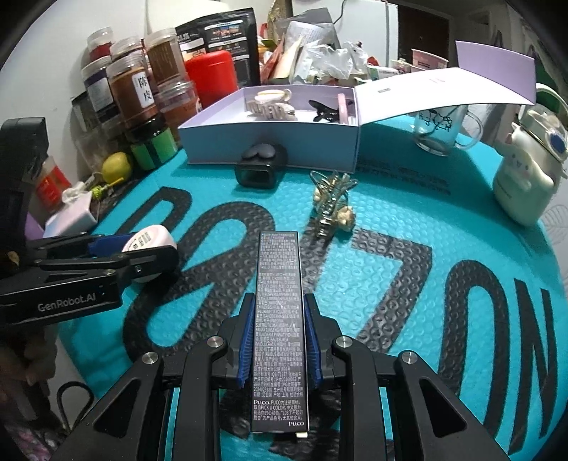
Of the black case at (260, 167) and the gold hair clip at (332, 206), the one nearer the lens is the gold hair clip.
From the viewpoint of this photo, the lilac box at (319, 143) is 0.210 m away.
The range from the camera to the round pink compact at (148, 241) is 0.150 m.
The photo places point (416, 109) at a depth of 0.147 m.
